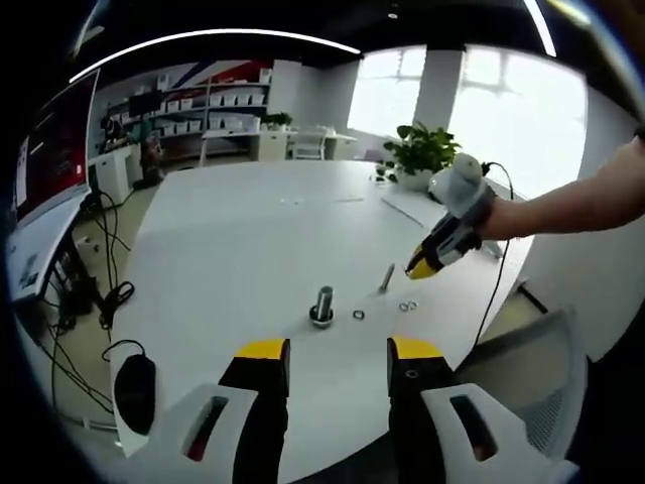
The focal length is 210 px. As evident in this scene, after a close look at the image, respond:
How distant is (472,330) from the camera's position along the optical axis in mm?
318

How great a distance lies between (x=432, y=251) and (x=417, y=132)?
2.906 feet

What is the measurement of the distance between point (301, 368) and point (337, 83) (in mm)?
5444

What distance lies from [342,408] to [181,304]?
0.934 feet

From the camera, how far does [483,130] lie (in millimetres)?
1879

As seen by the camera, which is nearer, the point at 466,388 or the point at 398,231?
the point at 466,388

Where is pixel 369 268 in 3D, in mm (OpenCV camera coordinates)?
(68, 48, 431)

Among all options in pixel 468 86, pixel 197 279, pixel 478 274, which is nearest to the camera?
pixel 197 279

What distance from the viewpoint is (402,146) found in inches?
36.76

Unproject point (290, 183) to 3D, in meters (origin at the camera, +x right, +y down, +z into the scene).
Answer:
(-0.177, -0.243, 0.796)

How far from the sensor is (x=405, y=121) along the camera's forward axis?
2.890 metres

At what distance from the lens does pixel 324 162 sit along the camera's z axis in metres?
1.184

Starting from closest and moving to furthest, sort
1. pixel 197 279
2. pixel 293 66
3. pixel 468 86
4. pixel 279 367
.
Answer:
1. pixel 279 367
2. pixel 197 279
3. pixel 468 86
4. pixel 293 66

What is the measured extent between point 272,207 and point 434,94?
2.999m

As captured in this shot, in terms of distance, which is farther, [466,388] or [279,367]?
[279,367]

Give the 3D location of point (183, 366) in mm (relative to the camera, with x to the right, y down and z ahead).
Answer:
(-198, 158, 191)

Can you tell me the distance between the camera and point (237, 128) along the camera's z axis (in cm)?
265.2

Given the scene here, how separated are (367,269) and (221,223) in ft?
1.229

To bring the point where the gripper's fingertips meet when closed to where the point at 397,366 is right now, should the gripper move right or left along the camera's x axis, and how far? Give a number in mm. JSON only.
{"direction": "right", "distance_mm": 29}

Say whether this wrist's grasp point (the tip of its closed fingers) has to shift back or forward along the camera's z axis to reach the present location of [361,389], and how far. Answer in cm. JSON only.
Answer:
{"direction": "forward", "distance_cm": 9.8}

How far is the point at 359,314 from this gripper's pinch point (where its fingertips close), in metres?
0.218

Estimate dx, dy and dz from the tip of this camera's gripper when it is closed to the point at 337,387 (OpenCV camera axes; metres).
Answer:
(0.004, 0.125, 0.097)

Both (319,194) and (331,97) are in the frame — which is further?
(331,97)

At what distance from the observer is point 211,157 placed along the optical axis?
404.2 cm

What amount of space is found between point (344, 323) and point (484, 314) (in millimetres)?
305

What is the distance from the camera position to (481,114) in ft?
5.959

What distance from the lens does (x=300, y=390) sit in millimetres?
211
